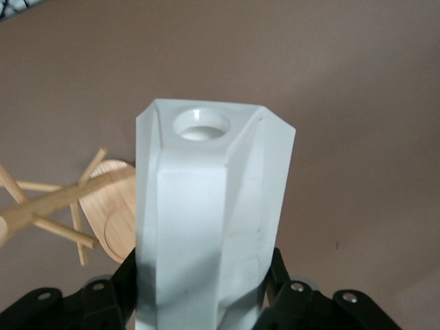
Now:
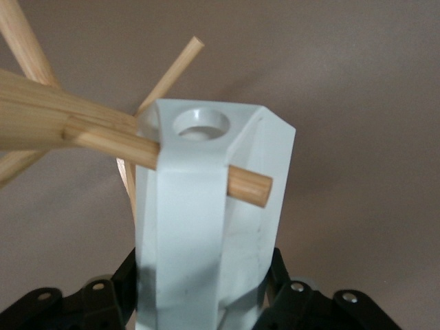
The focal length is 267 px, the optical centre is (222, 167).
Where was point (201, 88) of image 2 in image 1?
[133, 145]
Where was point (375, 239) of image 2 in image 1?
hidden
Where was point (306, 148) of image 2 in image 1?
hidden
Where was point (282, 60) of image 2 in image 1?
hidden
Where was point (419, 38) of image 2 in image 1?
[284, 102]
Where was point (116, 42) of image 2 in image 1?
[72, 118]
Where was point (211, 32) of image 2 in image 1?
[138, 107]
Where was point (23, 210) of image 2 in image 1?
[15, 235]
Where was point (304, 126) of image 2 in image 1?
hidden
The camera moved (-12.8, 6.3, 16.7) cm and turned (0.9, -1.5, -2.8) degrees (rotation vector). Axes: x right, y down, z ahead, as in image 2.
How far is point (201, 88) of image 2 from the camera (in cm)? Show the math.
Same point in image 1: (133, 145)
Lens distortion: small
Corrected for the turn = (133, 145) rotated by (-0.9, 1.5, 2.8) degrees = (142, 145)
Shift in x = 142 - 201 = -59 px
Pixels from centre = 142 - 222 = -80 px
Depth = (focal length * move right - pixels from centre * move ahead) / shift = (267 * (-12.8) - (-80) * 16.7) / (-59) = (-3417.6 - (-1336)) / (-59) = -2081.6 / (-59) = 35.3 cm
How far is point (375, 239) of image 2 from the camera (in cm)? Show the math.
Same point in image 1: hidden, so can't triangulate
Depth by eye ~ 38.3 cm
